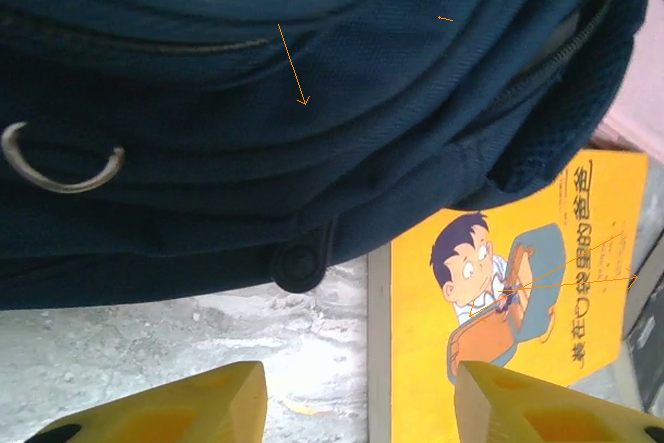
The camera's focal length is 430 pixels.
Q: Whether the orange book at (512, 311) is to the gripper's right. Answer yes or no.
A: yes
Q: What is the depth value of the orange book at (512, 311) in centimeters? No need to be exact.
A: 22
